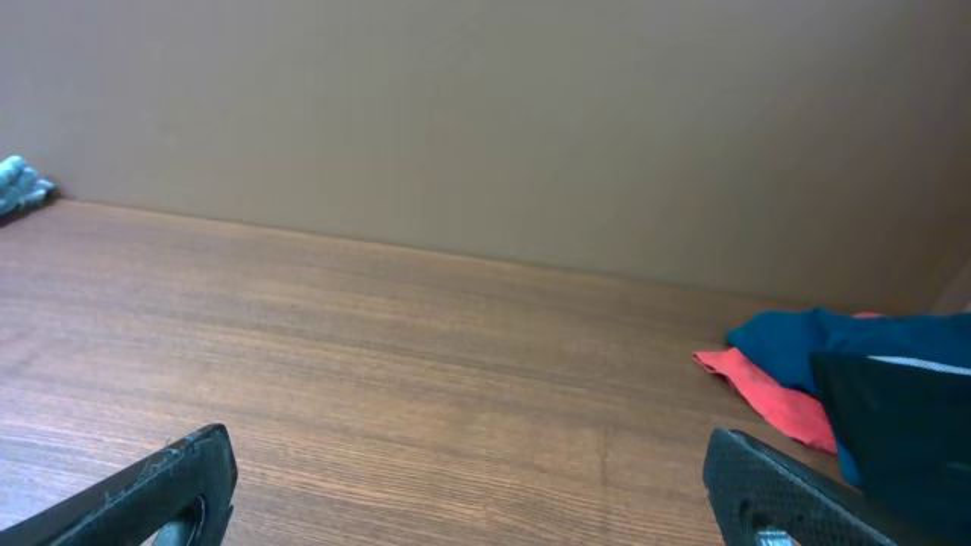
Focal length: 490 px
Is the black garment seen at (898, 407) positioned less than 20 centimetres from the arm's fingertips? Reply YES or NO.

NO

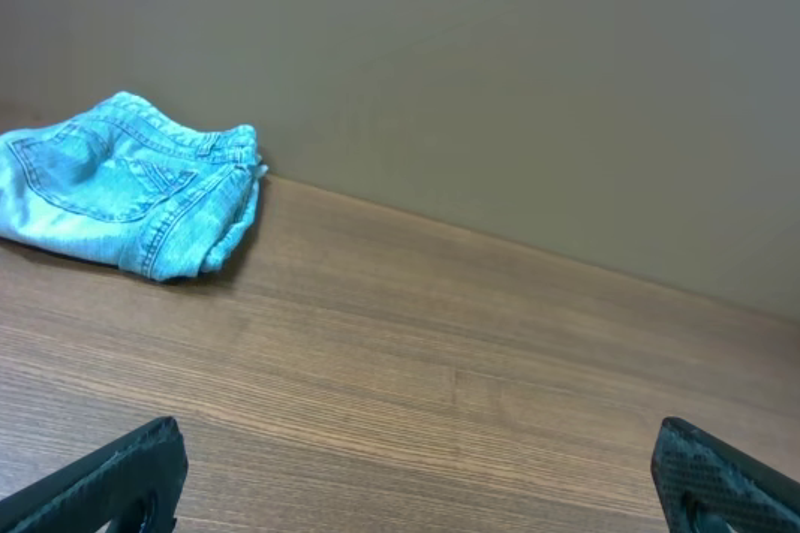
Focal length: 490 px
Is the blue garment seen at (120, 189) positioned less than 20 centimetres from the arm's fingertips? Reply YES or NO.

NO

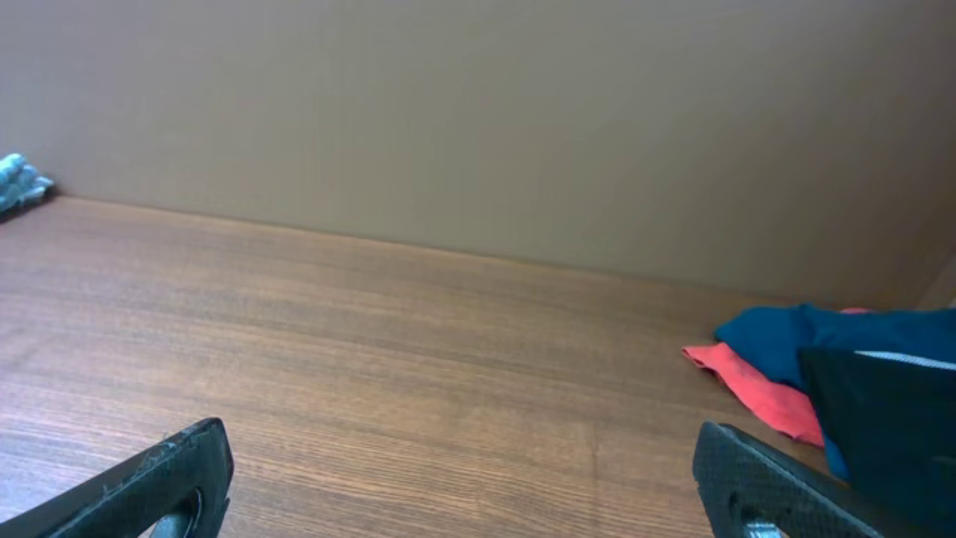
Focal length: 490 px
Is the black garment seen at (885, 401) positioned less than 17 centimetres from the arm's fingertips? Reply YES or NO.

NO

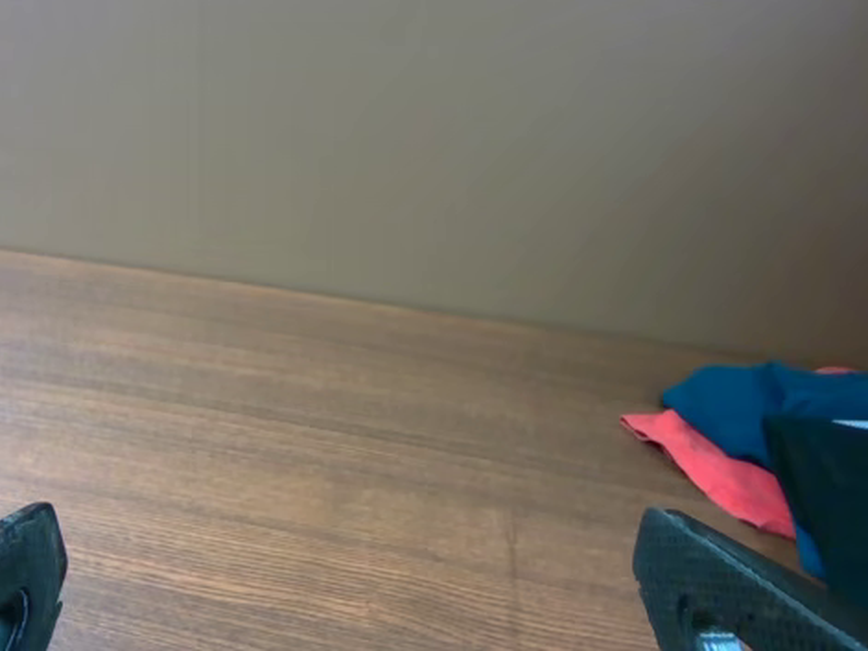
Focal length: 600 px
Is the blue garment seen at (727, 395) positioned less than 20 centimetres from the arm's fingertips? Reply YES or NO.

NO

